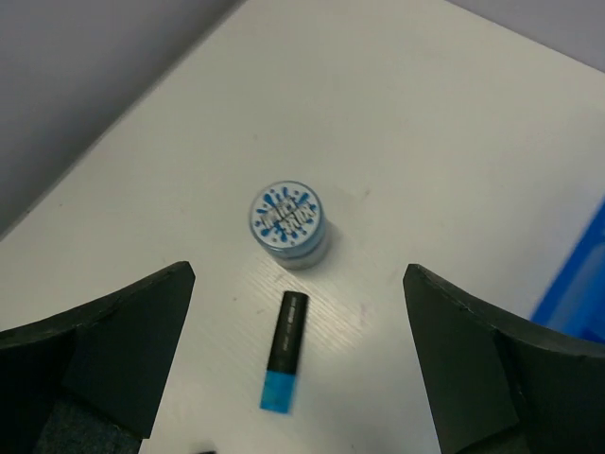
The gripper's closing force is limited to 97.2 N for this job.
Is the point at (x=400, y=426) nearer to the camera than the point at (x=121, y=427), or the other way round?

the point at (x=121, y=427)

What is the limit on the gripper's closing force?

The closing force is limited to 97.2 N.

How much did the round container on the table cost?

The photo can't show what it cost, so I can't tell.

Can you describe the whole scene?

Two dark gripper fingers reach in from the lower corners over a pale tabletop. A small cylindrical container with a patterned top stands near the middle, and a short black and blue stick-shaped item lies close to it. Something bright blue is partly visible at the right edge.

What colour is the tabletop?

The tabletop is white or pale grey.

